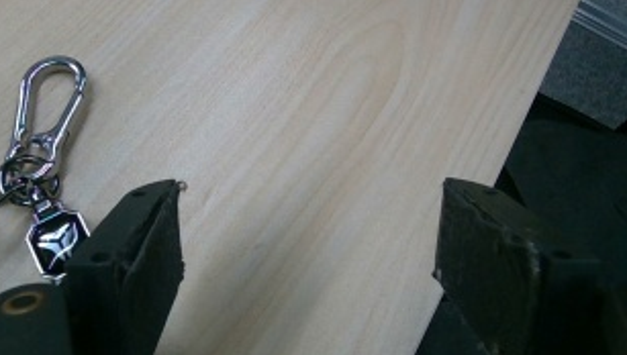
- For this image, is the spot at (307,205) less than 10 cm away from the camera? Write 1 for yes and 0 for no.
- 0
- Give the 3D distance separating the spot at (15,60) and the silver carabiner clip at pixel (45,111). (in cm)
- 2.3 cm
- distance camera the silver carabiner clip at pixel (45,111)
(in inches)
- 5.5 in
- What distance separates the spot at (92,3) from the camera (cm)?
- 15.7 cm
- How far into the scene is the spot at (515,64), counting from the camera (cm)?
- 18.8 cm
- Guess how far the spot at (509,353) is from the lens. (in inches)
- 3.0 in
